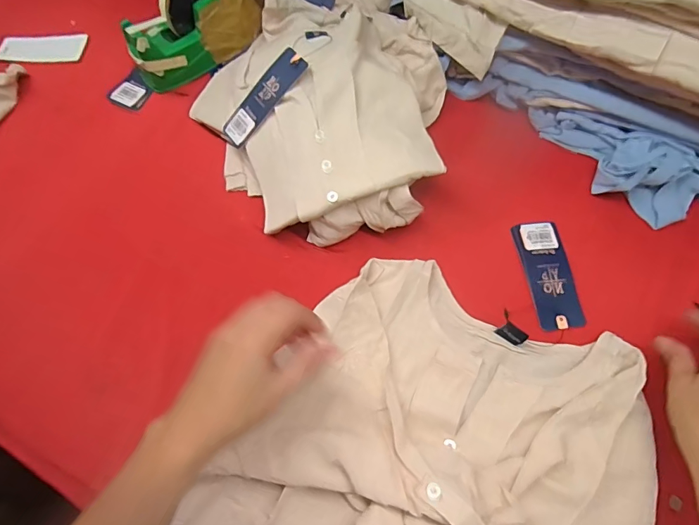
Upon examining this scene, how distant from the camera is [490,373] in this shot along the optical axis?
1.318 feet

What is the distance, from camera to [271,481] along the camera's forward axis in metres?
0.372

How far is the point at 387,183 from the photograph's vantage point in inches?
16.79

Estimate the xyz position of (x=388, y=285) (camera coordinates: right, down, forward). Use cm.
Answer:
(4.0, 2.3, 44.4)

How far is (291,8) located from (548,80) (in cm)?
32.9

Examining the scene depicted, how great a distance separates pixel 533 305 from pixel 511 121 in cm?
24.0

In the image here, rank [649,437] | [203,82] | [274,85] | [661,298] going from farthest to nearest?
[203,82]
[274,85]
[661,298]
[649,437]

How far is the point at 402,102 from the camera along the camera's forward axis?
0.475 metres

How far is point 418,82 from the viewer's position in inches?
20.91

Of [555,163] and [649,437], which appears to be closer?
[649,437]

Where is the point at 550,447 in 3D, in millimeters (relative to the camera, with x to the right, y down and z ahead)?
(172, 158, 359)

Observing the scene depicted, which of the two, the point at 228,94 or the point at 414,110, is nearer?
the point at 414,110

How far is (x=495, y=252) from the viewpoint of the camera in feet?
1.500

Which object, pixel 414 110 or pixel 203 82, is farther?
pixel 203 82

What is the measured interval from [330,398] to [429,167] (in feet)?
0.804

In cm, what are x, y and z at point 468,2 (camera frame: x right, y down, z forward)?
(12.8, -27.8, 46.5)

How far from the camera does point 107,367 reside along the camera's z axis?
440 millimetres

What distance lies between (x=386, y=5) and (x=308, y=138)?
0.933 ft

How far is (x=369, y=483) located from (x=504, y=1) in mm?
476

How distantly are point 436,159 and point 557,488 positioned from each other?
1.043 ft

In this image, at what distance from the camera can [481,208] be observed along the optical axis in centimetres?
47.7

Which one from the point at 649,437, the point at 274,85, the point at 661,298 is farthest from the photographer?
the point at 274,85

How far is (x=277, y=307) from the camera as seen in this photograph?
0.329m
